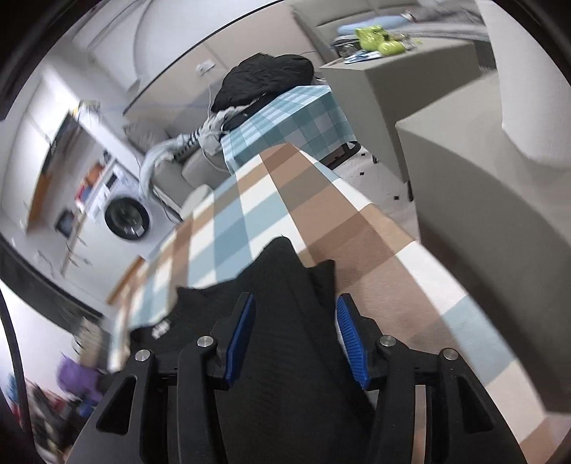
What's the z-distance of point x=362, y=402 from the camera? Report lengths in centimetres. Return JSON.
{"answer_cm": 11.8}
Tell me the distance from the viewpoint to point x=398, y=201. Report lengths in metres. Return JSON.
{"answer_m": 0.750}
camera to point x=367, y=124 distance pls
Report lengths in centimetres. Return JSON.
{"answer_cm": 58.4}
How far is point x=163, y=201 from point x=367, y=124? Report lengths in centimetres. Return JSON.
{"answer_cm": 171.9}
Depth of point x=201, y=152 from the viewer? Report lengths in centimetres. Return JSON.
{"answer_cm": 138.4}
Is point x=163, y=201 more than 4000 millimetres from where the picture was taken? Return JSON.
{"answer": false}
